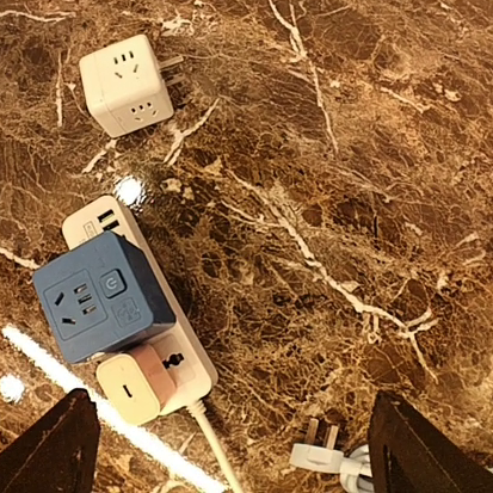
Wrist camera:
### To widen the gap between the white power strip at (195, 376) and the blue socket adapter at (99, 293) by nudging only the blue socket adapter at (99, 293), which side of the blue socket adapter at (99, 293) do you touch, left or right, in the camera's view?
right

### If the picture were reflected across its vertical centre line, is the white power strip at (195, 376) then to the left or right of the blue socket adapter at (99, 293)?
left

